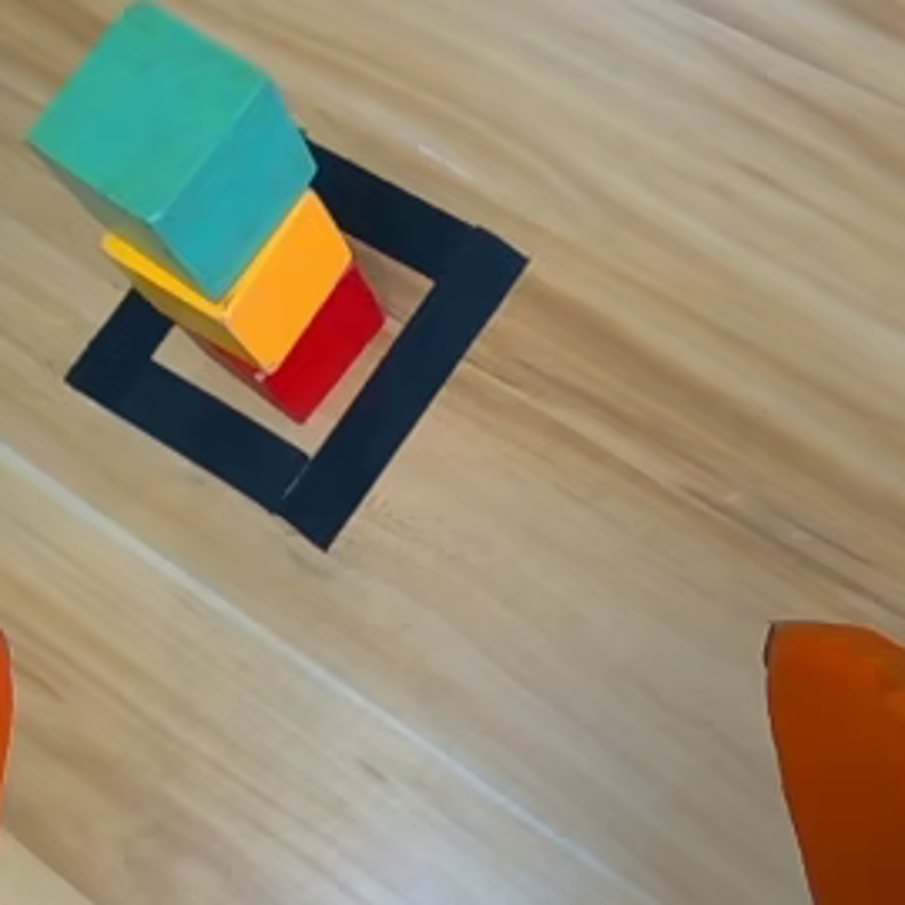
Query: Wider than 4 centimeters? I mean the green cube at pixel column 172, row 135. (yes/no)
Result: Yes
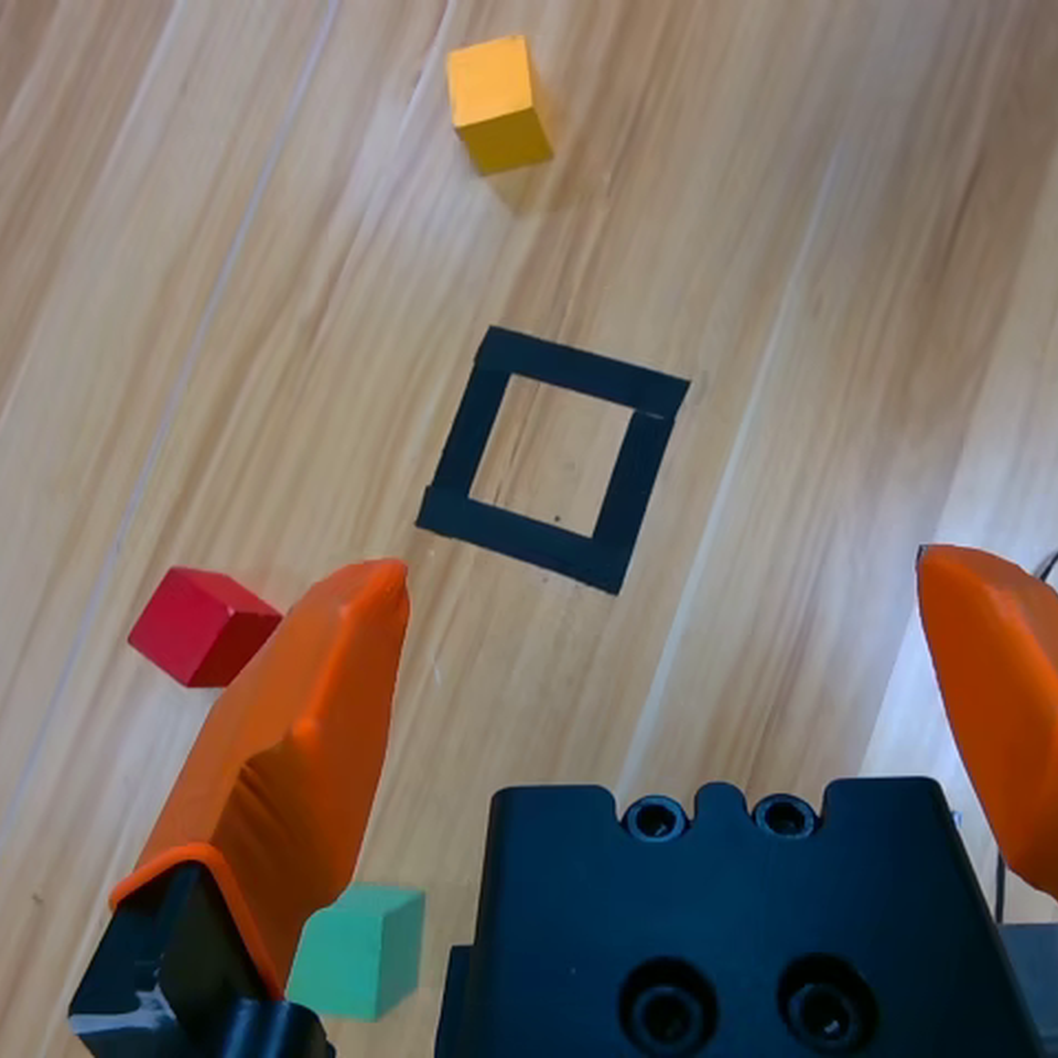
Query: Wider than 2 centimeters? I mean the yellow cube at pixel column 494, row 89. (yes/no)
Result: Yes
